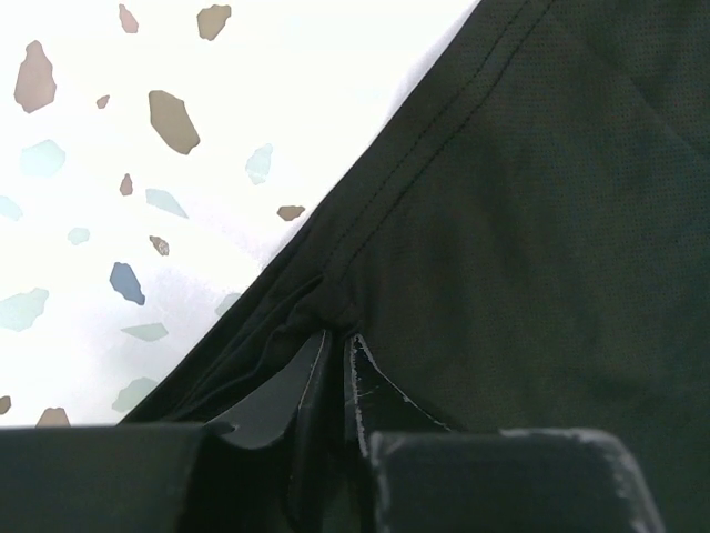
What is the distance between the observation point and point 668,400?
16.4 centimetres

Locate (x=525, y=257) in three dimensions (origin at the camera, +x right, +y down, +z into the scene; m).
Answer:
(0.057, -0.005, 0.151)

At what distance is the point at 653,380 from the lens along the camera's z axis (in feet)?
0.533

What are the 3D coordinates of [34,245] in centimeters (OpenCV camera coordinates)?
(-10.8, -0.8, 14.1)

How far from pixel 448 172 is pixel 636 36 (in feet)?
0.244

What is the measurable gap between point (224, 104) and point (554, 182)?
0.367 ft

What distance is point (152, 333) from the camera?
149mm

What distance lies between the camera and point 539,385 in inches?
6.28

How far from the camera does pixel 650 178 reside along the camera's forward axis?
0.148m

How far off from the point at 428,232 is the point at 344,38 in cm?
6.7

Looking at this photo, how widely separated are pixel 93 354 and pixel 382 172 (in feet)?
0.386

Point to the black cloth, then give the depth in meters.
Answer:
(521, 221), 0.149 meters

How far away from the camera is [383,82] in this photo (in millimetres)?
138

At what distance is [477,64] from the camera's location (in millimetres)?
138

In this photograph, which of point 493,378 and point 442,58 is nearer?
point 442,58

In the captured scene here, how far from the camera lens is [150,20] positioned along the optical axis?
131 millimetres
